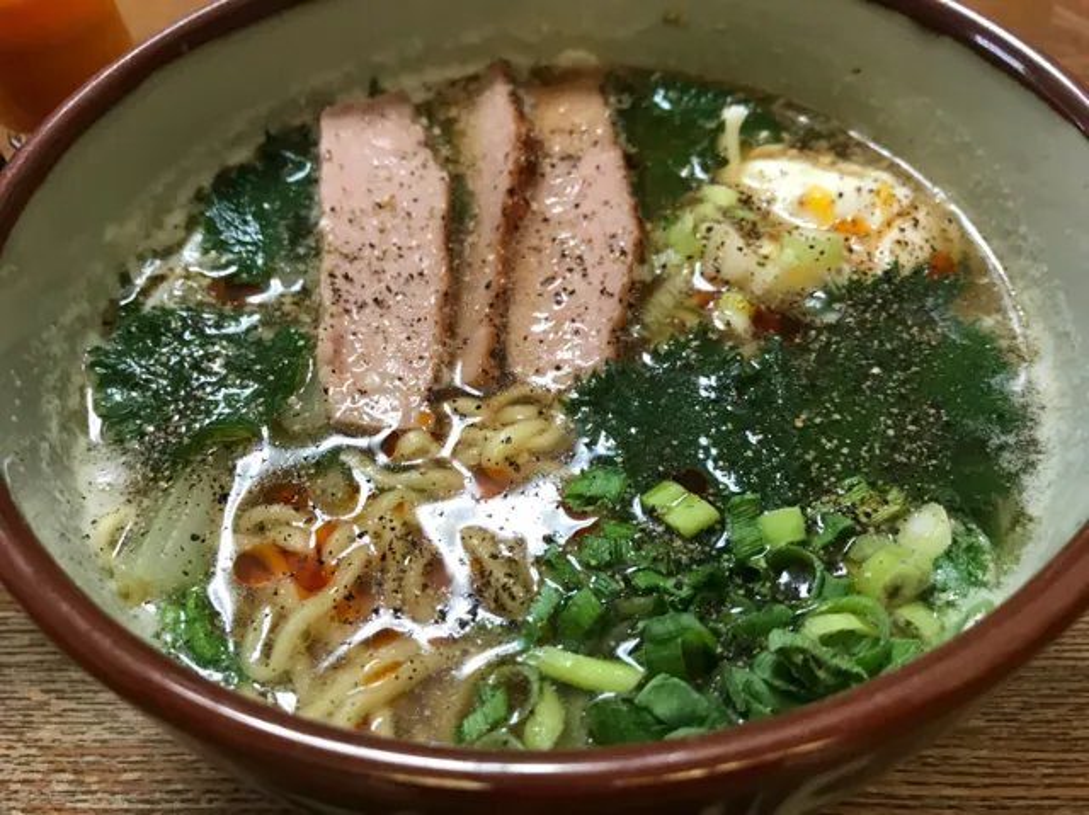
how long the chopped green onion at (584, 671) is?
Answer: About 17 mm
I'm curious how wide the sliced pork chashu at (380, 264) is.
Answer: About 23 mm
